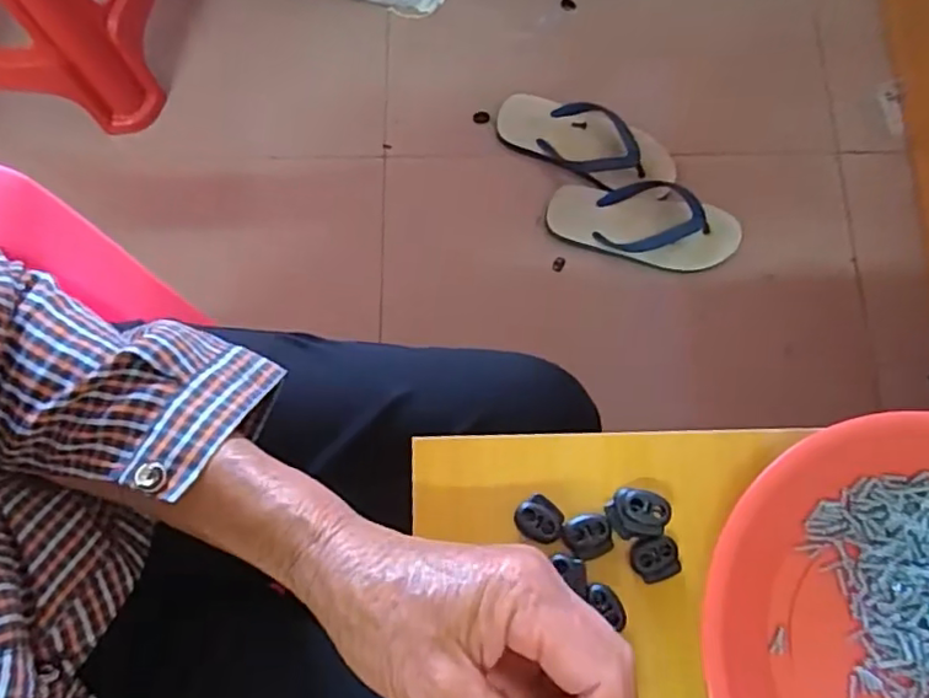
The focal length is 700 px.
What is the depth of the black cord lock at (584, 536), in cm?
31.8
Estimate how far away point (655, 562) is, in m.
0.31
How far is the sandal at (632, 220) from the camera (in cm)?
88.4
